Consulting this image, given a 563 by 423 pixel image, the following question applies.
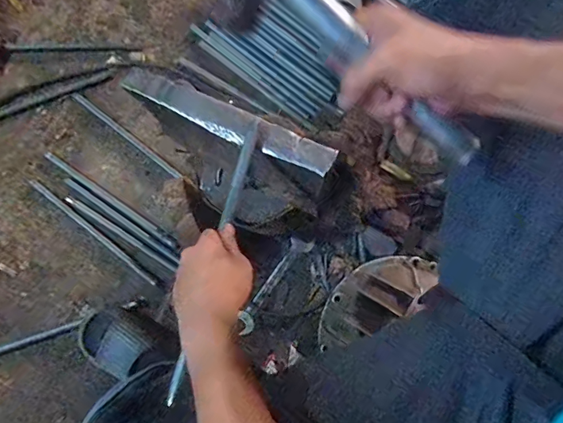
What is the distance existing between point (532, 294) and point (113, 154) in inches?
31.53

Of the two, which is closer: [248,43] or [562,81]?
[562,81]

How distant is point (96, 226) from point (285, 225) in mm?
381

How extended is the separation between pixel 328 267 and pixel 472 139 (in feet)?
1.806

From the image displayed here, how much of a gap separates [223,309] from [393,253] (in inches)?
20.77

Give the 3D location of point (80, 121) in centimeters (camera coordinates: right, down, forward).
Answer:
(-42.8, -19.1, 92.6)

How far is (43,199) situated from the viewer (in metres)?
0.883

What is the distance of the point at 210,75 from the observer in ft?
3.126

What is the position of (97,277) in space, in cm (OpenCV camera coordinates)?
(-35.8, 12.8, 84.8)

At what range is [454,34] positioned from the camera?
31.7 cm

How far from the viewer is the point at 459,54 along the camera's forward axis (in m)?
0.310

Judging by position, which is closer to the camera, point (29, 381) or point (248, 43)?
point (29, 381)

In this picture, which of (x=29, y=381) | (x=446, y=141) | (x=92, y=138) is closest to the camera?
(x=446, y=141)

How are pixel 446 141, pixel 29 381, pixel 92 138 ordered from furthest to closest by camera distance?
pixel 92 138
pixel 29 381
pixel 446 141

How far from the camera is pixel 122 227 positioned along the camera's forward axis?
2.861 feet

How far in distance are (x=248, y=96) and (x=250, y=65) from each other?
7.4 cm

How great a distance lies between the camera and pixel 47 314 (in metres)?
0.836

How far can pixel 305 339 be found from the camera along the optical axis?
0.840 metres

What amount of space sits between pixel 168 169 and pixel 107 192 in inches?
5.14

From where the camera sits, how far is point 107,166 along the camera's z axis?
0.911 m

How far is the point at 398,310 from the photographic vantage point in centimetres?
71.1

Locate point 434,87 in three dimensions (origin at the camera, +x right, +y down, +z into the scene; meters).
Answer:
(0.109, -0.089, 0.312)
